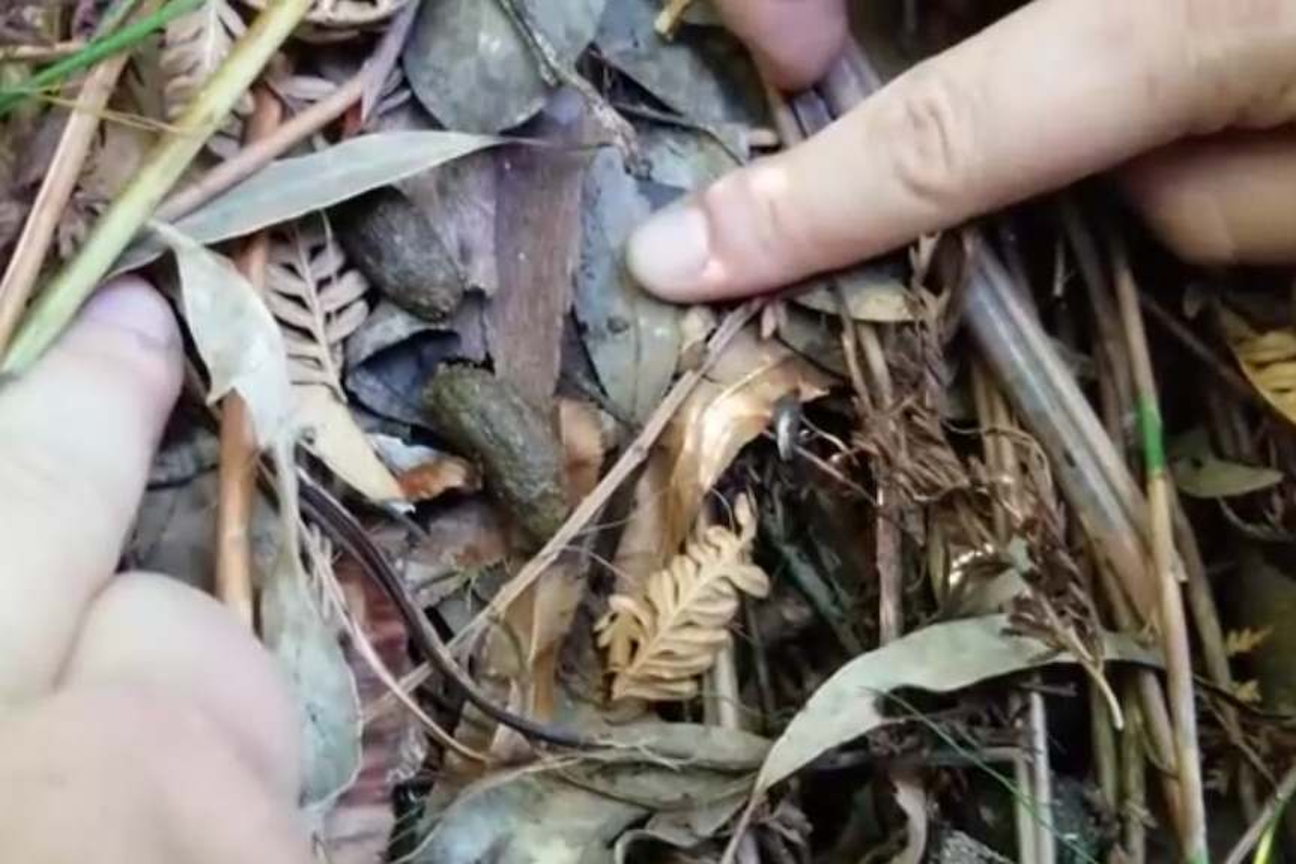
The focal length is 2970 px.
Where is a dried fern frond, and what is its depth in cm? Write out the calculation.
Pixel: (681, 613)
Endpoints: (614, 697), (755, 519)
Size in pixels = √((755 − 614)² + (697 − 519)²) = 227 px
Real size ≈ 2.6 cm
Depth = focal length × real size ÷ size in pixels = 2970 × 2.6 ÷ 227 = 34.0 cm
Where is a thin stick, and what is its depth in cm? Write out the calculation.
Pixel: (239, 430)
Endpoints: (239, 619), (262, 87)
Size in pixels = √((262 − 239)² + (619 − 87)²) = 532 px
Real size ≈ 5.9 cm
Depth = focal length × real size ÷ size in pixels = 2970 × 5.9 ÷ 532 = 32.9 cm
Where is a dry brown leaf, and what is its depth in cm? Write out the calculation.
Pixel: (707, 442)
Endpoints: (617, 589), (773, 340)
Size in pixels = √((773 − 617)² + (589 − 340)²) = 294 px
Real size ≈ 3.5 cm
Depth = focal length × real size ÷ size in pixels = 2970 × 3.5 ÷ 294 = 35.4 cm
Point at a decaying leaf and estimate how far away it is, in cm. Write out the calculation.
Pixel: (919, 672)
Endpoints: (766, 759), (1123, 636)
Size in pixels = √((1123 − 766)² + (759 − 636)²) = 378 px
Real size ≈ 4.4 cm
Depth = focal length × real size ÷ size in pixels = 2970 × 4.4 ÷ 378 = 34.6 cm
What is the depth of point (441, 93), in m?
0.348
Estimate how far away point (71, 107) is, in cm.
32.7
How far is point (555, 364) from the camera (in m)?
0.353
